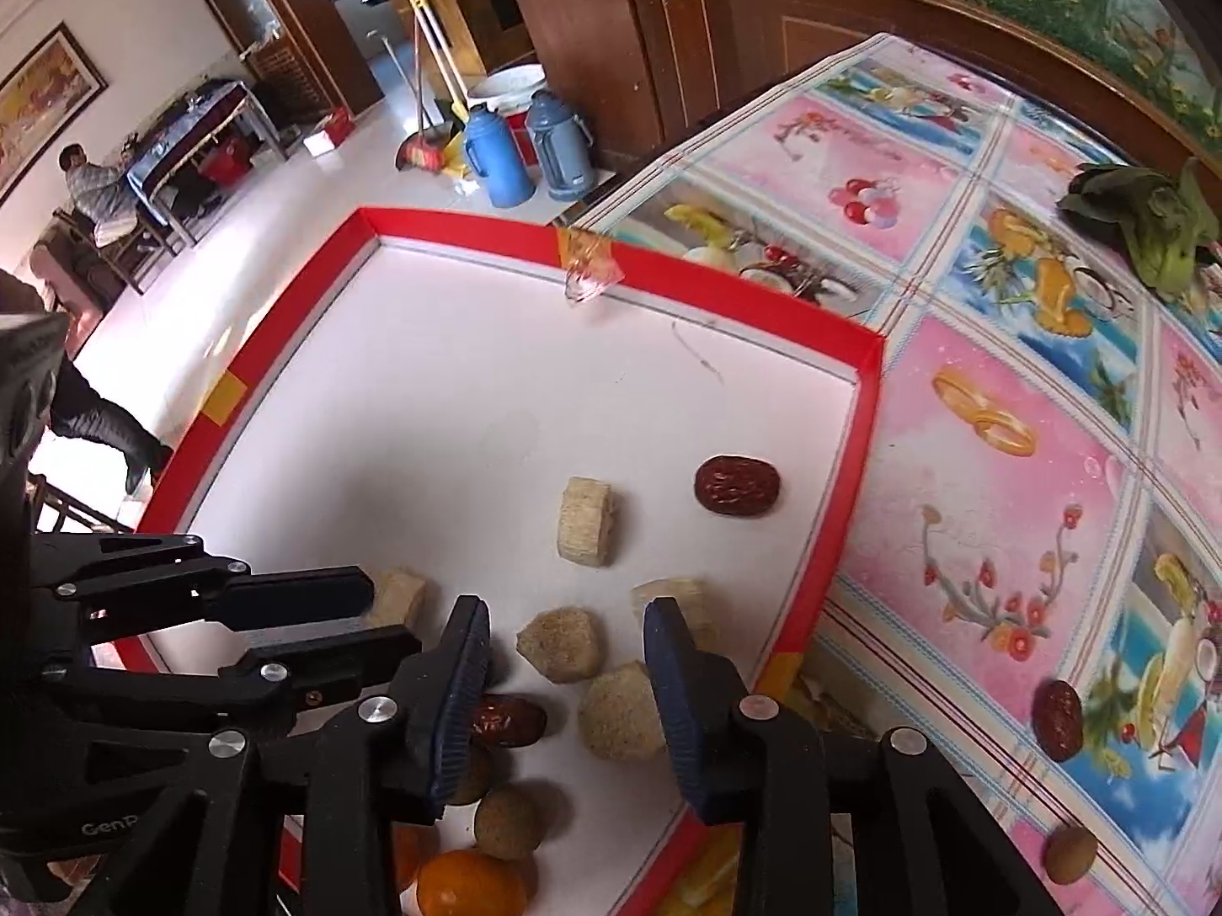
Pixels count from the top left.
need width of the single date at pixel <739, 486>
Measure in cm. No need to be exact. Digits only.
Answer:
2
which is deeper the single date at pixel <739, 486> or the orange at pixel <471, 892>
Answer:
single date
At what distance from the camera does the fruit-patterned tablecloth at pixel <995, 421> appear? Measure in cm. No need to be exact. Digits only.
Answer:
15
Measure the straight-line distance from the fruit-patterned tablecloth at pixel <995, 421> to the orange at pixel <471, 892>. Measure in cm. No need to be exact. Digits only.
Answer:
25
